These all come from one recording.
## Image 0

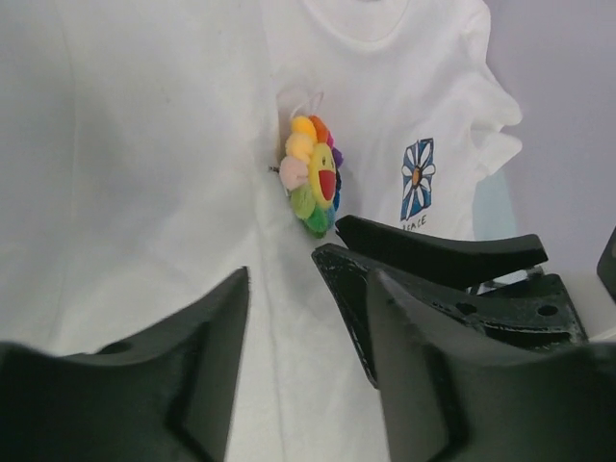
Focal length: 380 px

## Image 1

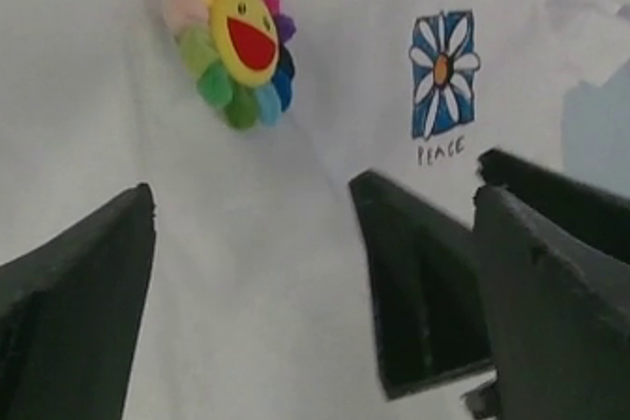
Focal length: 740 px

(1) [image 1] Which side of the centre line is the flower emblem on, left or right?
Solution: right
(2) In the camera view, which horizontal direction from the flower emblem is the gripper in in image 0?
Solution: left
